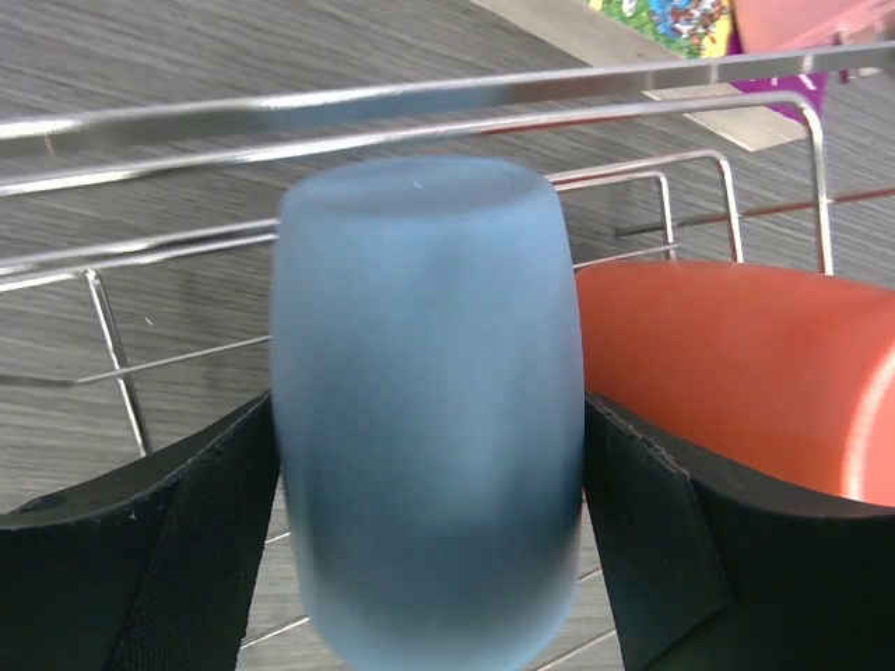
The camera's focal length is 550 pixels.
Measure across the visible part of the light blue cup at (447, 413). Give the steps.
Actual size: about 6.5 cm
Edges: (274, 413), (582, 413)
Size in the image = 582 - 274 = 308 px
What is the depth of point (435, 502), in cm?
10.3
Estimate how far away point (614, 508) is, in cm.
11.9
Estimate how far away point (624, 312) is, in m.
0.15
